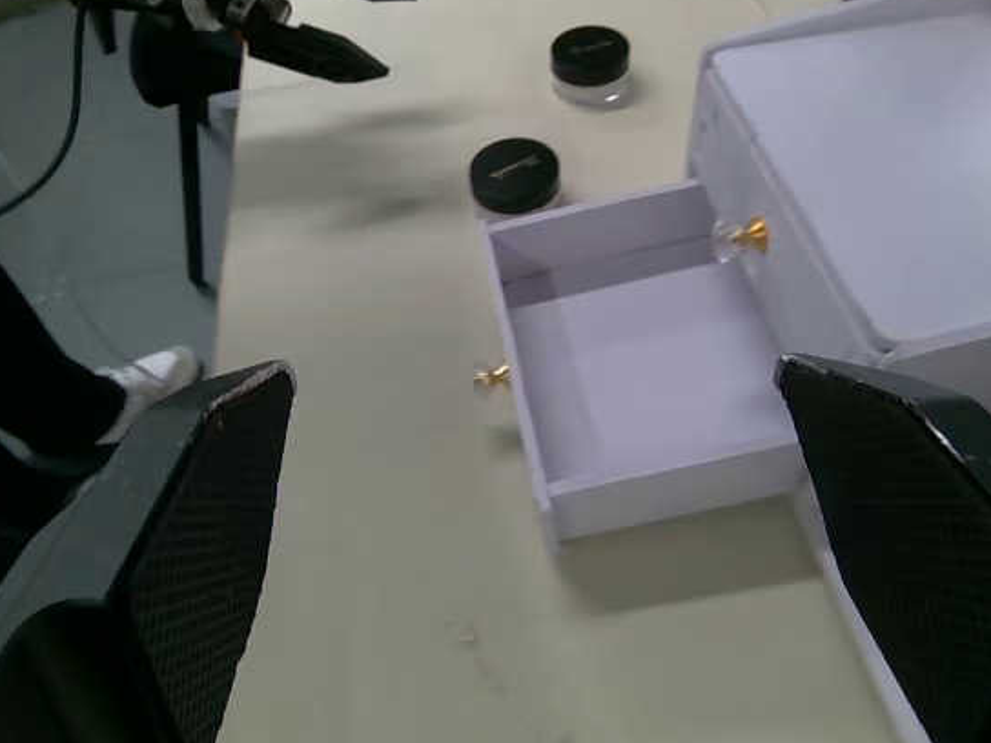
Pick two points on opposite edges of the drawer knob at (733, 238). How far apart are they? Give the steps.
Real span: about 2.1 cm
Endpoints: (712, 244), (767, 231)
Apparent span = sqrt((767 - 712)^2 + (244 - 231)^2) = 57 px
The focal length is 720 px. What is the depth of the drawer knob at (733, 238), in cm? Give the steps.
Depth = focal length * real span / apparent span = 720 * 2.1 / 57 = 26.5 cm
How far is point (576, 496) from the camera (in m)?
0.267
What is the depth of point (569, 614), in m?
0.285
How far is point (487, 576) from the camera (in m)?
0.298
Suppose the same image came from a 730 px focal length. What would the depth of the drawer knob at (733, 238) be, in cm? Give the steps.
Depth = focal length * real span / apparent span = 730 * 2.1 / 57 = 26.9 cm
